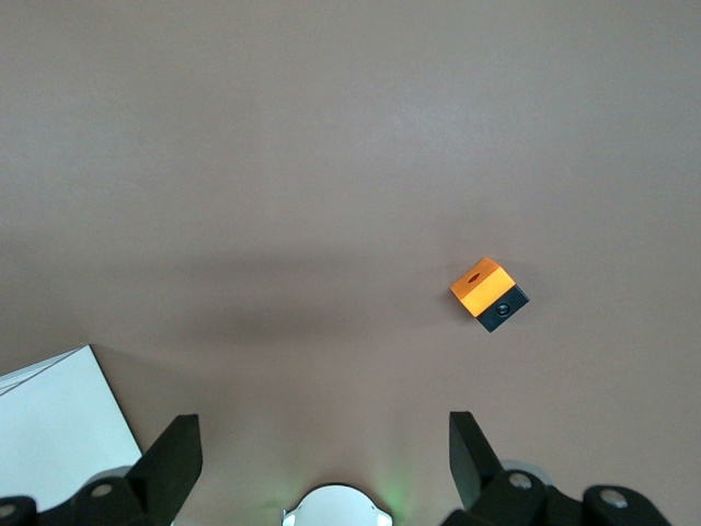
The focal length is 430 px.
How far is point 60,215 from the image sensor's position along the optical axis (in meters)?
0.640

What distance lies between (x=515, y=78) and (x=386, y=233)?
0.279m

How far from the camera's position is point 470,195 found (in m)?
0.615

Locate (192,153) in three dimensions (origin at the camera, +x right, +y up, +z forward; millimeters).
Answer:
(-235, 162, 616)

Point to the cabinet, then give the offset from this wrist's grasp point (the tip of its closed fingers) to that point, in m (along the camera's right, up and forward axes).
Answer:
(55,416), offset (-0.394, -0.147, 0.407)

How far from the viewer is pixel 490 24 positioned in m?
0.569

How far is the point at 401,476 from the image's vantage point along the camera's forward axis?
2.329 ft

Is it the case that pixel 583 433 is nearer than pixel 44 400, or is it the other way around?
pixel 44 400

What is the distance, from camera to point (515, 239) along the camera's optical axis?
2.052ft

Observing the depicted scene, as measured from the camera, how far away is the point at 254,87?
1.953 feet

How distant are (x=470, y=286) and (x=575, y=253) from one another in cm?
18.0

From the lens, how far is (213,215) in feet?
2.077

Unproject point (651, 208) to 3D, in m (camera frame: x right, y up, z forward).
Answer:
(0.433, 0.081, 0.610)

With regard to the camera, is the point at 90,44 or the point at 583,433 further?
the point at 583,433

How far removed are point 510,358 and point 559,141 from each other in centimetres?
33.1

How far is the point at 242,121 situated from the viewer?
0.605m

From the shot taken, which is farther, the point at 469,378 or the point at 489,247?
the point at 469,378

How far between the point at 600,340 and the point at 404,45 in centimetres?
52.7
